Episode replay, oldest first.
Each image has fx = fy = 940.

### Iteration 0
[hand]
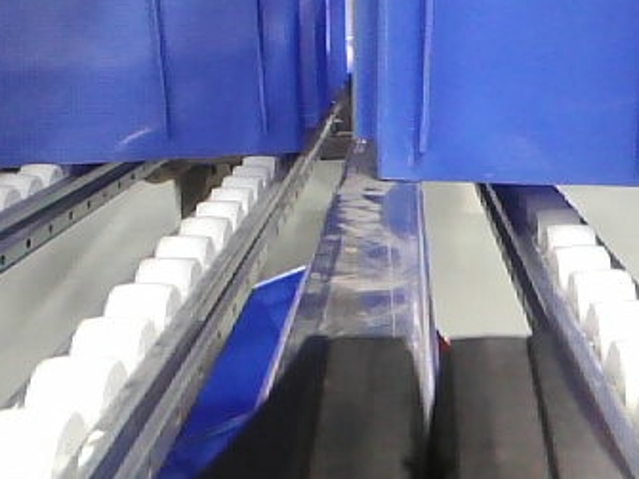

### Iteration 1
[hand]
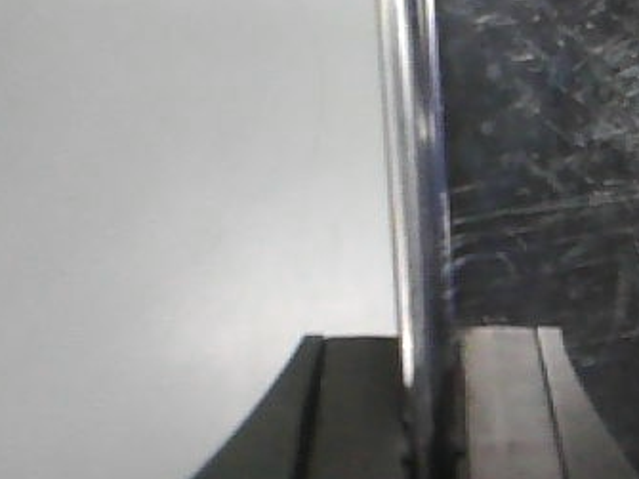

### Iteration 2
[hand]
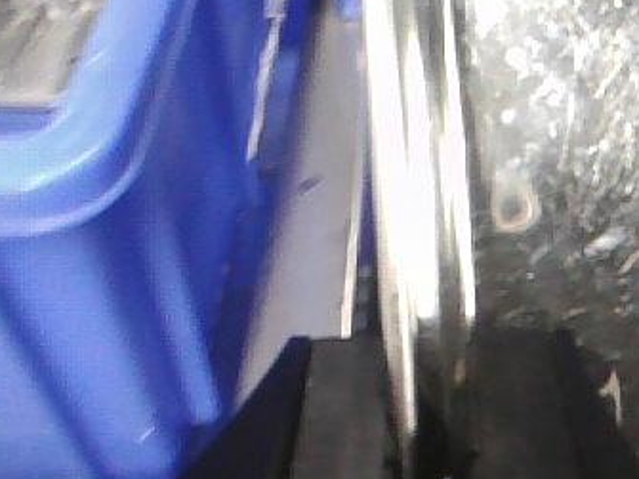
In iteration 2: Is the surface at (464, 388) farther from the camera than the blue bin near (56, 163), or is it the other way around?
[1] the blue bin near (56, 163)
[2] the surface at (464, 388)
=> [1] the blue bin near (56, 163)
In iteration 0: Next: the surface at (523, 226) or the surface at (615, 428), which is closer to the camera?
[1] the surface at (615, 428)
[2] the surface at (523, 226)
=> [1] the surface at (615, 428)
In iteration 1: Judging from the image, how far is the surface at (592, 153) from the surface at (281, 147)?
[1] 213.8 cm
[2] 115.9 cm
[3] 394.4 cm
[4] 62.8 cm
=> [2] 115.9 cm
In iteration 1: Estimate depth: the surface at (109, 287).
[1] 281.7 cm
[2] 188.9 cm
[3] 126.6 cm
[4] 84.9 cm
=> [3] 126.6 cm
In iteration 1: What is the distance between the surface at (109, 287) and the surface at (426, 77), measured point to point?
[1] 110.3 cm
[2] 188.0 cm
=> [1] 110.3 cm
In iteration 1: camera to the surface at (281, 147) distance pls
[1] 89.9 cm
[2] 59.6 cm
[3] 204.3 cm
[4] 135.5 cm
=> [4] 135.5 cm
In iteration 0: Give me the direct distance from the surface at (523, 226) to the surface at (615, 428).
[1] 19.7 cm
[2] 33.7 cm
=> [1] 19.7 cm
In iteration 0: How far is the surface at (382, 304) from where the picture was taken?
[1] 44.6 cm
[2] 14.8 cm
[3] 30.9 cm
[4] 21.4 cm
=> [3] 30.9 cm
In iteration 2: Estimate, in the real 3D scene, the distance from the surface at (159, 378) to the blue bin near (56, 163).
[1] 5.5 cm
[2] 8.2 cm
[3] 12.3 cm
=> [3] 12.3 cm
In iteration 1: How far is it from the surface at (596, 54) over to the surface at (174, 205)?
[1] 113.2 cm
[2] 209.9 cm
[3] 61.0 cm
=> [1] 113.2 cm
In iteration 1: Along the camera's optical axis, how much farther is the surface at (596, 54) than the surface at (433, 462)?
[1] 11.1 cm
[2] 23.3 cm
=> [1] 11.1 cm
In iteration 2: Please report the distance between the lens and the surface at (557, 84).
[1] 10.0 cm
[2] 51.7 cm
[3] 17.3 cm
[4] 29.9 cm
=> [3] 17.3 cm
